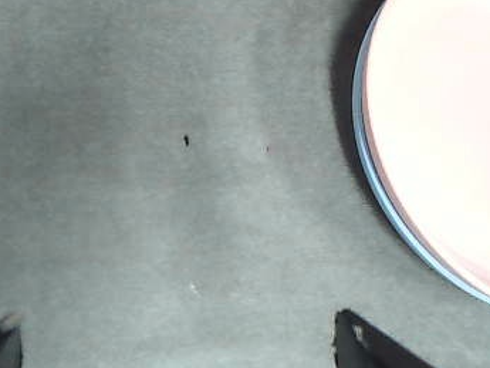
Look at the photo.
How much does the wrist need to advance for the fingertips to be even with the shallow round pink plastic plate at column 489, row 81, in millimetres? 263
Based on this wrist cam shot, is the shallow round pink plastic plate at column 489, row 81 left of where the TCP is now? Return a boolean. false
